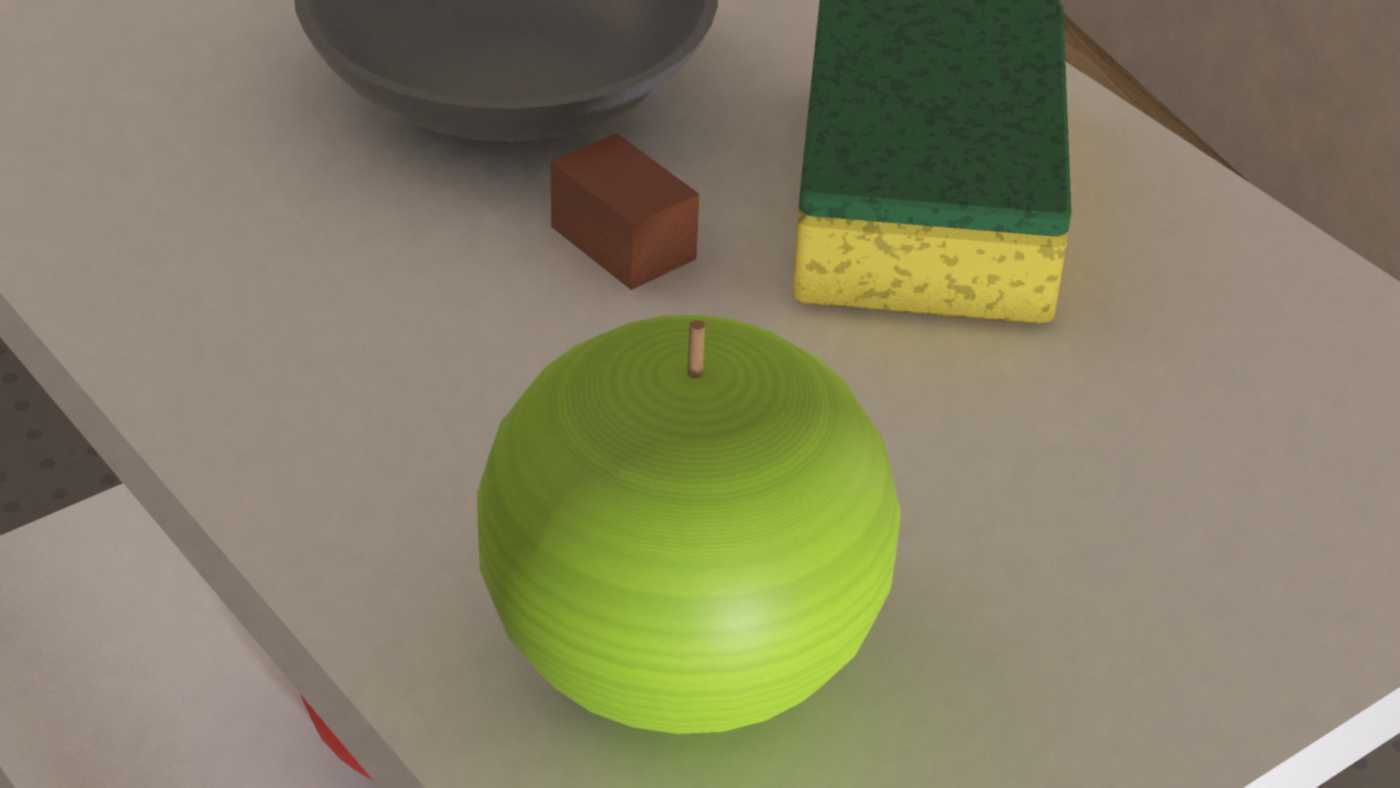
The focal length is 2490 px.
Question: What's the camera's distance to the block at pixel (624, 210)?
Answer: The depth is 52.1 cm.

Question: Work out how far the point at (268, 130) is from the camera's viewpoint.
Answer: 56.9 cm, roughly.

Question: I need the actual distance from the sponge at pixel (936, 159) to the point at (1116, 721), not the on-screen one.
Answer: Around 13.4 cm, point to point.

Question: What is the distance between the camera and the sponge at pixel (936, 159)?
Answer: That's 51.8 cm.

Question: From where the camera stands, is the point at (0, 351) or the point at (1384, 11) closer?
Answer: The point at (0, 351), by the look of it.

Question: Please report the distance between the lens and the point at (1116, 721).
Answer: Depth: 44.0 cm.

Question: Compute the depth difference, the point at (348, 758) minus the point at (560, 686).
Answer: The point at (348, 758) sits 26.1 cm further back.

